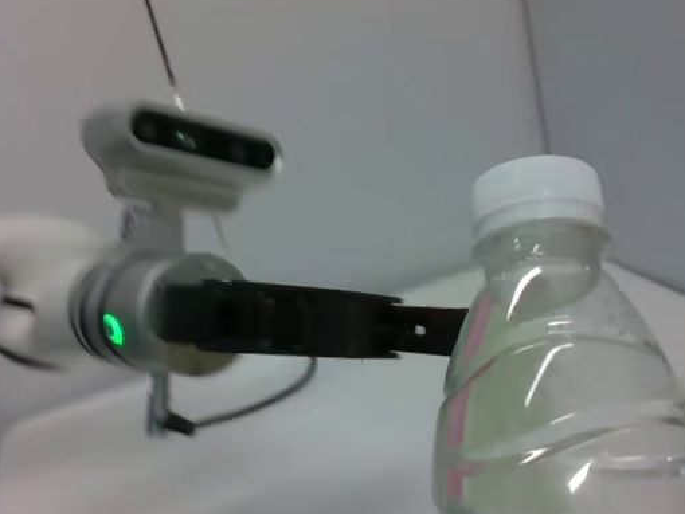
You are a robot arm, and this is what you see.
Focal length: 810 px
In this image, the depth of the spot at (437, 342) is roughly 14in.
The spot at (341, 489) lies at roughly 22in from the camera.
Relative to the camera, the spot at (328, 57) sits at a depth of 32in.
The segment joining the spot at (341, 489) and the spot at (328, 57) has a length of 17in.
